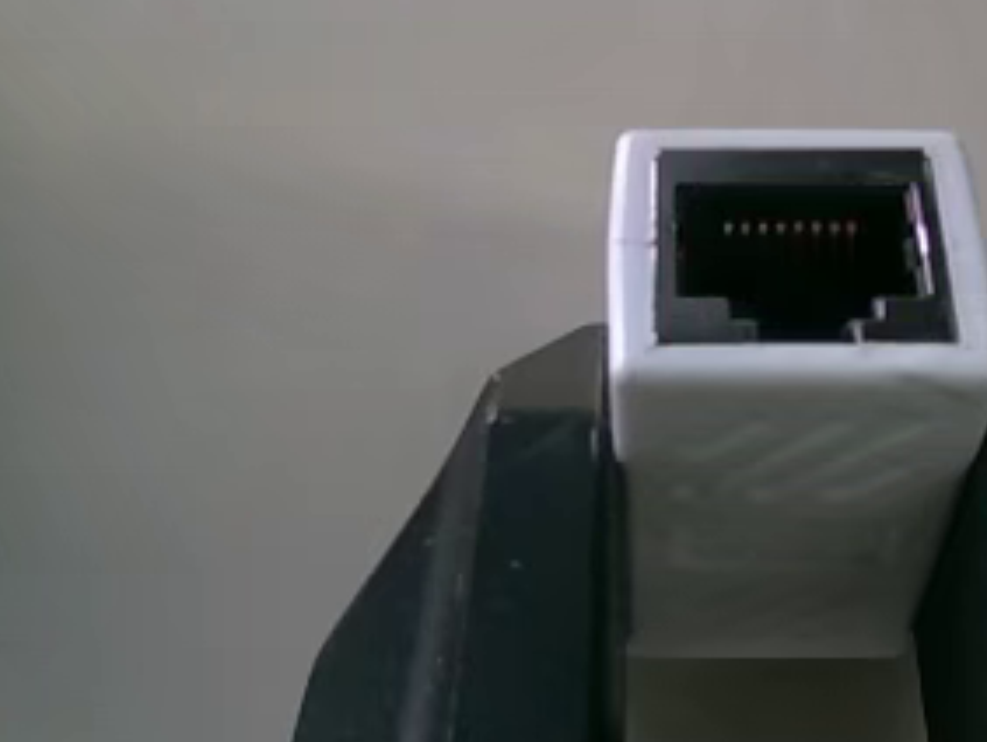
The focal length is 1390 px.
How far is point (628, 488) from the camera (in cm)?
7.8
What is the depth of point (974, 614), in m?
0.076
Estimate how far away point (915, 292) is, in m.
0.082
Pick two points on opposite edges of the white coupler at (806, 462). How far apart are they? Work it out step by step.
True size ≈ 3.3 cm
Edge pixels: (806, 134), (806, 656)
Size in pixels = 656 - 134 = 522 px
